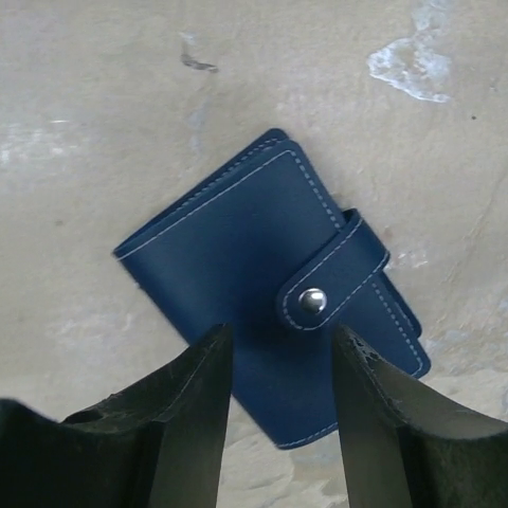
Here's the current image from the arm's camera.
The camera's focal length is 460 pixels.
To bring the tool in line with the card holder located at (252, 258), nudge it left.
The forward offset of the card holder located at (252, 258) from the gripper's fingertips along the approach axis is 30 mm.
